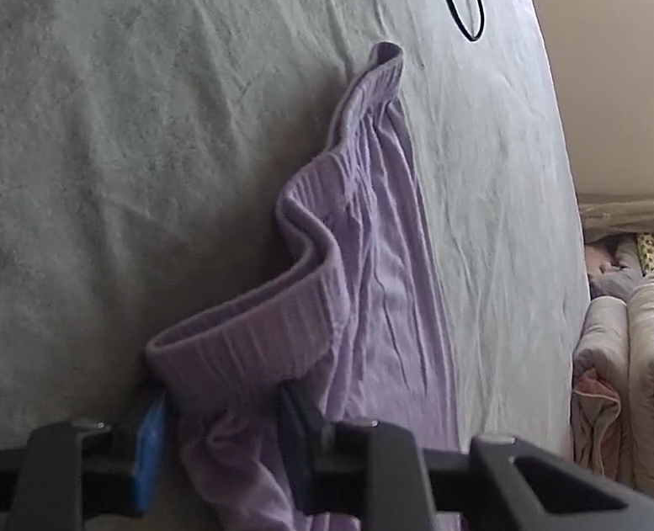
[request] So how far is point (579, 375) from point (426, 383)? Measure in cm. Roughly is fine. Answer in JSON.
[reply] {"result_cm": 80}
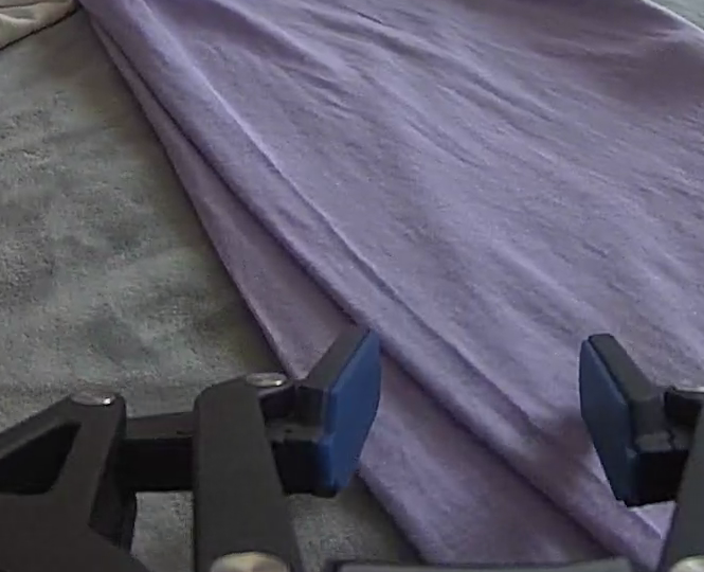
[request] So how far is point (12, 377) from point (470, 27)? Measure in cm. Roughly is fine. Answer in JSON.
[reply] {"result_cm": 19}
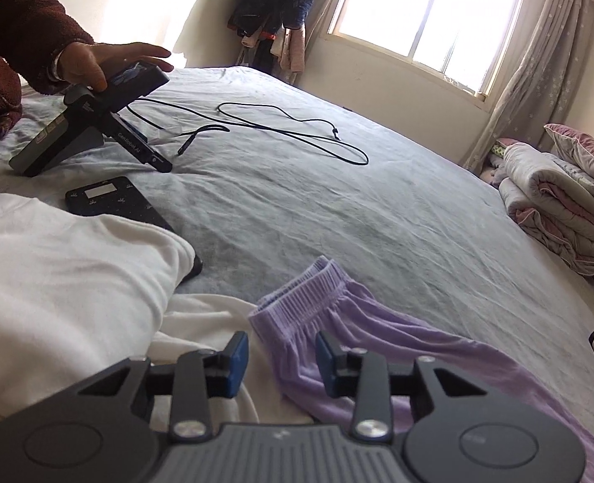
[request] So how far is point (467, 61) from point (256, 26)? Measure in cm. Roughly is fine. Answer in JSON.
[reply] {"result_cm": 169}
